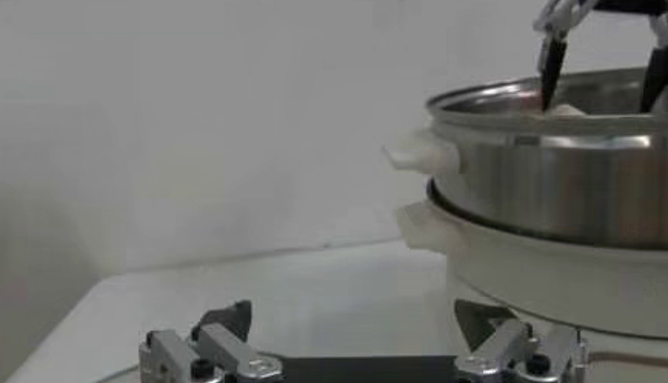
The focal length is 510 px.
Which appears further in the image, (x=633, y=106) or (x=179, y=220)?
(x=179, y=220)

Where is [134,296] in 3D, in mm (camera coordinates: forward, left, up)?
(634, 252, -132)

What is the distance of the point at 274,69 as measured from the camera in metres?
0.653

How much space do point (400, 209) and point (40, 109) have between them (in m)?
0.508

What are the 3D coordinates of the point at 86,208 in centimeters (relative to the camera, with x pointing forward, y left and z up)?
(68.8, 34.0, -2.3)

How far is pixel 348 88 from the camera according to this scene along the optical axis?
66.5 centimetres

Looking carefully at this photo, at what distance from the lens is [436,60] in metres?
0.662

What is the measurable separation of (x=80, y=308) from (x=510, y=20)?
0.652 meters

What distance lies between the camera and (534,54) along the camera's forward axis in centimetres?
66.8

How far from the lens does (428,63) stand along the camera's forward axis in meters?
0.663

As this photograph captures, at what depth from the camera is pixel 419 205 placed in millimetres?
409

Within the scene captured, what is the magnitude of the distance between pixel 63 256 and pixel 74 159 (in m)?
0.143

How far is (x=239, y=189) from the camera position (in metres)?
0.693

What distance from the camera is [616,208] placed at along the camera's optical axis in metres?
0.269

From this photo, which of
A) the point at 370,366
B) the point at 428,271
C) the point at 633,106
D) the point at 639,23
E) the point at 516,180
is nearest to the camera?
the point at 370,366

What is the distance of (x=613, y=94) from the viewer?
477 millimetres

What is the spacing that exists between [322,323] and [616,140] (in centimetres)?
34.7

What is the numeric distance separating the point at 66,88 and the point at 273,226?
0.324 metres

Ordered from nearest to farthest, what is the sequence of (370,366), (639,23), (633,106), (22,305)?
(370,366), (633,106), (639,23), (22,305)

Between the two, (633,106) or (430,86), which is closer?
(633,106)

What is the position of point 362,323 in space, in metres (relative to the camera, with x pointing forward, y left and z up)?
(0.515, -0.029, -0.134)

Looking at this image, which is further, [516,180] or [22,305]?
[22,305]

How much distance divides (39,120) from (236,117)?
25.8 cm
